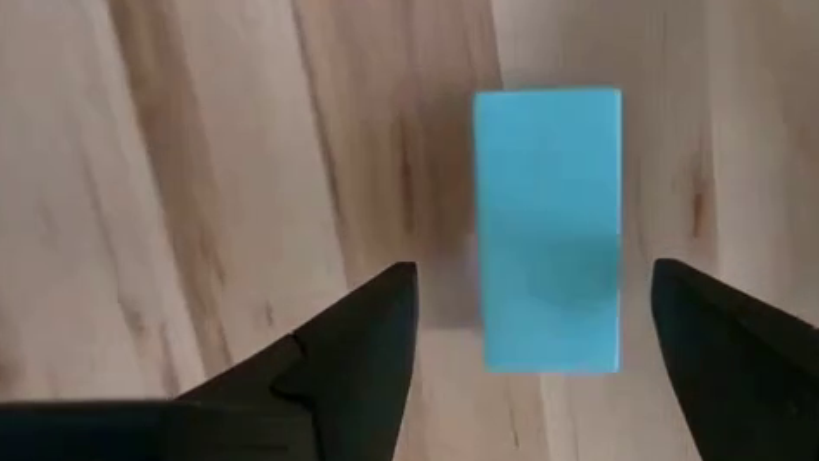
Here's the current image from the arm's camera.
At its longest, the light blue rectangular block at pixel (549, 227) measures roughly 0.061m.
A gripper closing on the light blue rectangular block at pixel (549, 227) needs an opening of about 0.030m.
